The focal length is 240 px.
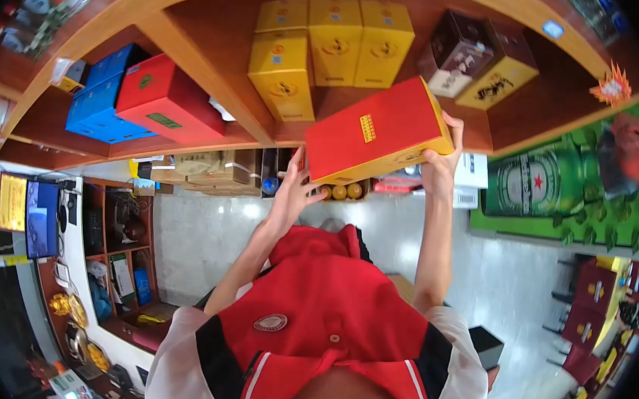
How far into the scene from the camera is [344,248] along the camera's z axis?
1.905 ft

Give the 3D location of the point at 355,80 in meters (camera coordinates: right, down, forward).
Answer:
(0.093, -0.295, 0.528)

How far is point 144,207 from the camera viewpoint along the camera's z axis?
1.46 meters

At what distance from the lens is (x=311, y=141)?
406 mm

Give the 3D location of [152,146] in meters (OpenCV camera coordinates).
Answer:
(-0.537, -0.172, 0.601)

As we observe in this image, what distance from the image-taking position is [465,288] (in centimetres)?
141.2

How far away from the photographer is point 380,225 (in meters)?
1.63

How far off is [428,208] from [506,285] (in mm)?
1960

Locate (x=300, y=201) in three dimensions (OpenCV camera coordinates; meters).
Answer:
(-0.039, 0.004, 0.474)

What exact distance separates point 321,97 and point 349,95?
0.252 ft

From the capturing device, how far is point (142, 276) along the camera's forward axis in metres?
1.43

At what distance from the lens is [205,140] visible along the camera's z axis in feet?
1.79

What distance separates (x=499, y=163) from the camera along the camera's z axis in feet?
3.54

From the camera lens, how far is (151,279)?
1499mm
